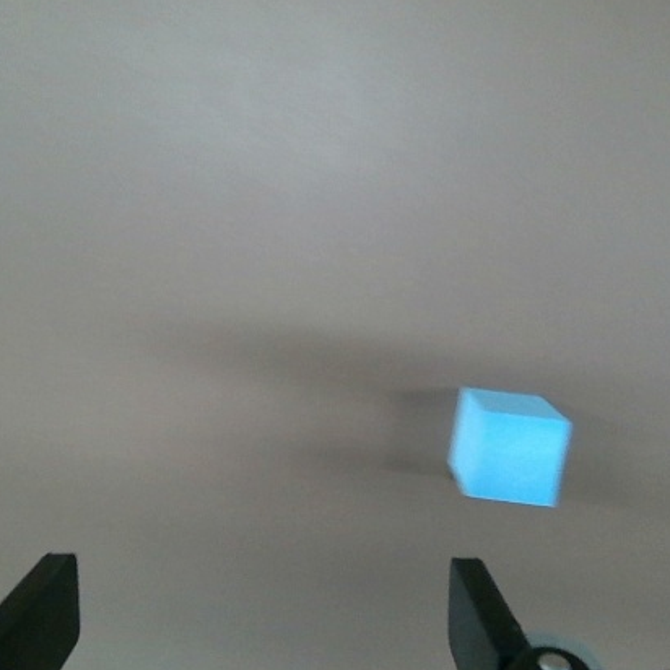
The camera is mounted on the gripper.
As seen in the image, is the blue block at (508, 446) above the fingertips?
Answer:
Yes
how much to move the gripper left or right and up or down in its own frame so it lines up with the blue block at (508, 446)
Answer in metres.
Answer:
Right: 0.139 metres, then down: 0.033 metres
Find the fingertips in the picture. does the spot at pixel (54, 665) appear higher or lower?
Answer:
Lower
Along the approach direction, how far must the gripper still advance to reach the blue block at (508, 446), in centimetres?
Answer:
~23.7 centimetres
